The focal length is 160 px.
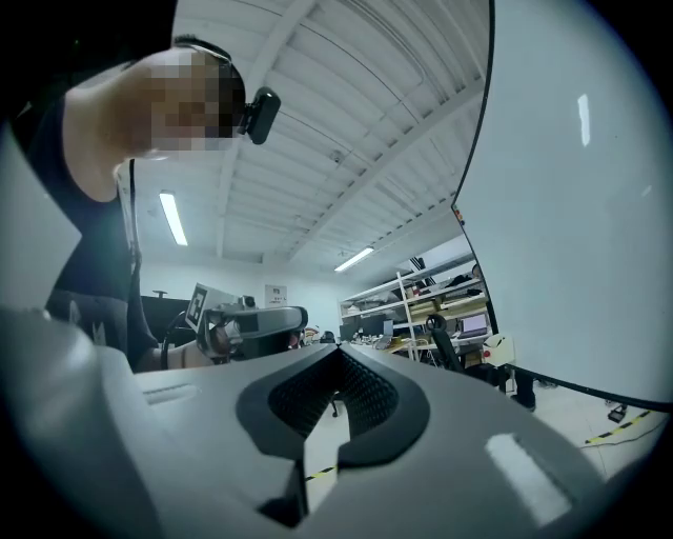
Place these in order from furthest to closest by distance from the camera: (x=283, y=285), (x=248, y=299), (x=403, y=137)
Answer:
(x=283, y=285)
(x=403, y=137)
(x=248, y=299)

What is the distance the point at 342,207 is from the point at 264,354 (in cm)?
215.3

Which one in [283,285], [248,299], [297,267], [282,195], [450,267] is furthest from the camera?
[297,267]

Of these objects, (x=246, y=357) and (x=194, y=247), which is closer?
(x=246, y=357)

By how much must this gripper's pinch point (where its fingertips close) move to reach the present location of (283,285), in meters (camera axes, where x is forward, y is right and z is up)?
(3.180, -1.185, -0.351)

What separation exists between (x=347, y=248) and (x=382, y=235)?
2.854 ft

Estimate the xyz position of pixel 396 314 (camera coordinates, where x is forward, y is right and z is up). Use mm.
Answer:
(4709, 1814, -1482)

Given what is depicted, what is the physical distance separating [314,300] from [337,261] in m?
1.23

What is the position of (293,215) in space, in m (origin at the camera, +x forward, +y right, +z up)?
(2.394, -0.713, 0.817)

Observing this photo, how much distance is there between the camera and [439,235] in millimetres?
2880

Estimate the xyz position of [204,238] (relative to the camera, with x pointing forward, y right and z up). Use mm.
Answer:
(2394, -2477, 525)

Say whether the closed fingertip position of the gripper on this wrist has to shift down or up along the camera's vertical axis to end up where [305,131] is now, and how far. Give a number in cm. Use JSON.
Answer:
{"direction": "up", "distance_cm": 137.1}

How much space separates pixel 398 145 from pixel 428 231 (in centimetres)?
211.3

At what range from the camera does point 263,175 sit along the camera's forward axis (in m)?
1.64

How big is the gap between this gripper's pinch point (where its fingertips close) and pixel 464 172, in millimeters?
891

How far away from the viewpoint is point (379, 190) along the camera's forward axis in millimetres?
2105

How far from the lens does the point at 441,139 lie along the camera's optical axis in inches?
52.97

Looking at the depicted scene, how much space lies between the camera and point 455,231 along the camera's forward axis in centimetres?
262.2

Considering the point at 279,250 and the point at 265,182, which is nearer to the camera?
the point at 265,182

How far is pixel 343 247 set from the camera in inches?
142.29

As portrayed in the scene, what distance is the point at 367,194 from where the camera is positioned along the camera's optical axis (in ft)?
7.10

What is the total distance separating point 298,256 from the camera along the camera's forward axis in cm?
331.1

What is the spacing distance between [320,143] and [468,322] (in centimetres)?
276.2

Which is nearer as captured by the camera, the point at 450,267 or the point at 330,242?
the point at 450,267

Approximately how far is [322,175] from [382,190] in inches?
34.90

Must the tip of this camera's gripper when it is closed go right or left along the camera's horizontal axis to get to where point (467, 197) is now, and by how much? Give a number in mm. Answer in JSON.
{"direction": "right", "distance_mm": 627}

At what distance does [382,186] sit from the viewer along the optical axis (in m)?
2.05
